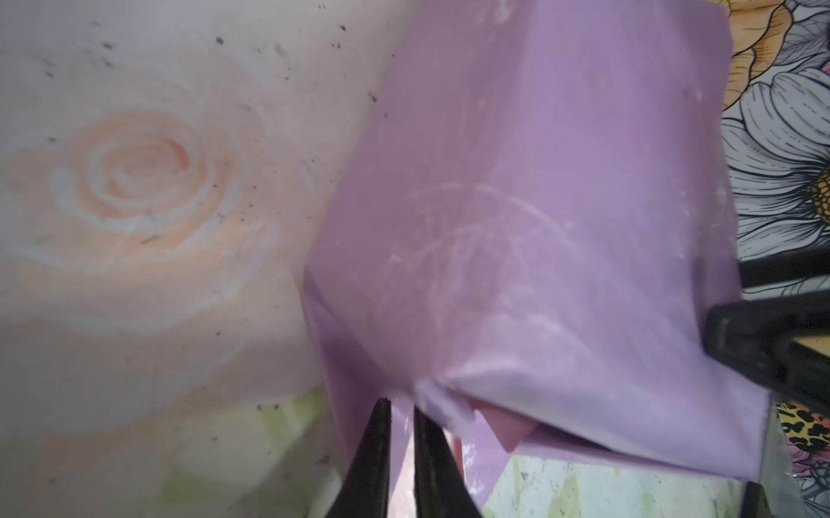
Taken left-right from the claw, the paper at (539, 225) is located 3 centimeters right.
